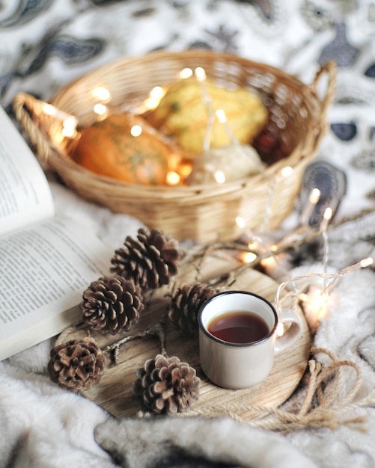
Seen from the camera, pixel (x=172, y=365) lies at a depth of 72.2 cm.
In this image, the depth of the woven basket handle at (x=31, y=124) is roughly 96.0 cm.
Between pixel (x=89, y=42) and the wooden serving board at (x=188, y=353), the nearer to the camera turns out to be the wooden serving board at (x=188, y=353).
